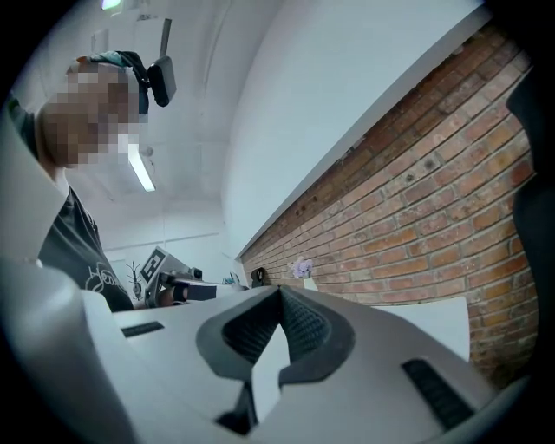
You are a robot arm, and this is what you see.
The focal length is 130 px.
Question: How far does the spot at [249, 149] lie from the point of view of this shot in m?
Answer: approx. 1.19 metres

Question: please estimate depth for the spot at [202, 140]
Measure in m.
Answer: approx. 1.78 metres

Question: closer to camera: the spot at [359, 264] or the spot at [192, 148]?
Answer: the spot at [359, 264]

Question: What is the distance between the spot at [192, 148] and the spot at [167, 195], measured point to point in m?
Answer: approx. 1.57 metres

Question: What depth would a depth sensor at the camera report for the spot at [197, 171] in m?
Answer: approx. 2.34 metres

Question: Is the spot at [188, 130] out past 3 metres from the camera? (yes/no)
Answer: no

